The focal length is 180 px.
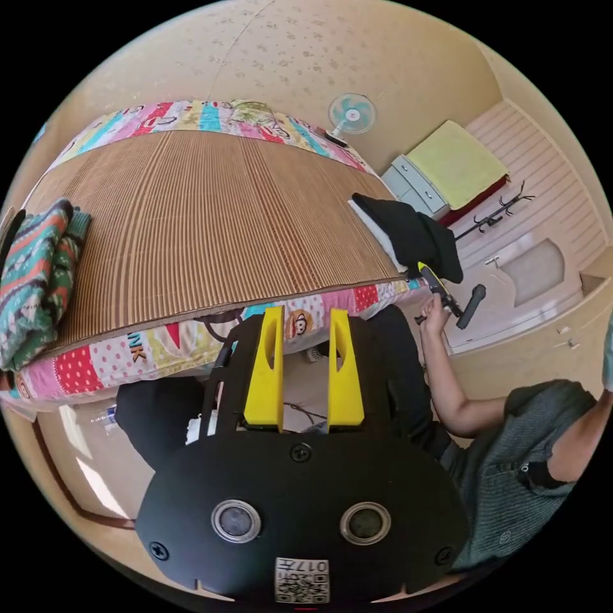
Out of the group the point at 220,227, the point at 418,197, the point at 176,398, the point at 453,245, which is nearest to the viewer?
the point at 176,398

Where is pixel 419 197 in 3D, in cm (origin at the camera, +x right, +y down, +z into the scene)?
(130.0, -136.2, 162.6)

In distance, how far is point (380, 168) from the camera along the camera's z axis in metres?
1.824

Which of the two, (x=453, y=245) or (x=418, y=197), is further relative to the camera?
(x=418, y=197)

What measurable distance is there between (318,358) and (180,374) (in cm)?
86.8

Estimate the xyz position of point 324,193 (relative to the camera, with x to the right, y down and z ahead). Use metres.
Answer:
(0.067, -0.503, 0.661)

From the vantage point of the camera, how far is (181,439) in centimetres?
22.0

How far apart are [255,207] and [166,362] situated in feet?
1.483

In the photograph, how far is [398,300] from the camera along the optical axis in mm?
675

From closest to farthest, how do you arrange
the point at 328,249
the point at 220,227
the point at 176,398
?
the point at 176,398 → the point at 220,227 → the point at 328,249

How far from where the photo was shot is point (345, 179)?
83.3 cm

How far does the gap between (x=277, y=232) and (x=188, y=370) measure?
0.398 m

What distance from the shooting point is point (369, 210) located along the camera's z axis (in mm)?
670

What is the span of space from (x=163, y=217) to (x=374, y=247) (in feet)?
2.357

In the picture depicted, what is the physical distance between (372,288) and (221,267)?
0.455 metres

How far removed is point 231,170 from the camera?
0.470 metres

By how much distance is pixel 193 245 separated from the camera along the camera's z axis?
0.327 meters

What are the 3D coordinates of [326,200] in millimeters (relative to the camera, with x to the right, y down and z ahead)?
(72, -460, 648)

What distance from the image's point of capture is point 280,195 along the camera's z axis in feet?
1.723

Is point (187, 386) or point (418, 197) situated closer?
point (187, 386)

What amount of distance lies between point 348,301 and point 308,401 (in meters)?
0.803

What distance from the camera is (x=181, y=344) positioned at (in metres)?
0.266

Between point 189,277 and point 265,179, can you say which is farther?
point 265,179
